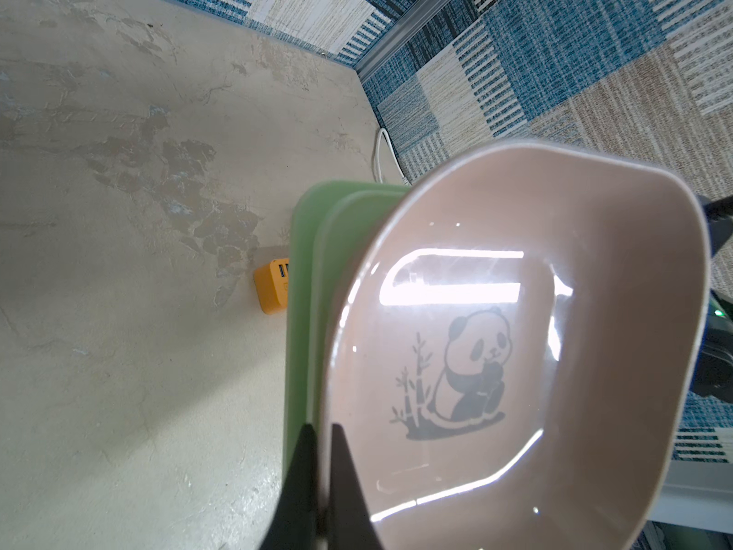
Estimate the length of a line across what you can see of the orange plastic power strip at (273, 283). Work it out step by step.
Actual size: about 4.8 cm
Endpoints: (270, 262), (277, 311)
Size in pixels = sqrt((277 - 270)^2 + (311 - 262)^2) = 49 px
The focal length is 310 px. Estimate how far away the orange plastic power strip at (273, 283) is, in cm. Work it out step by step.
Depth = focal length * actual size / size in pixels = 310 * 4.8 / 49 = 30.4 cm
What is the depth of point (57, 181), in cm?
23.3
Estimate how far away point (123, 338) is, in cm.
23.1
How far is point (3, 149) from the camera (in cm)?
21.7
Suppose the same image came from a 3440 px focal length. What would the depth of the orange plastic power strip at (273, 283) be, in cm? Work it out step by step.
Depth = focal length * actual size / size in pixels = 3440 * 4.8 / 49 = 337.0 cm
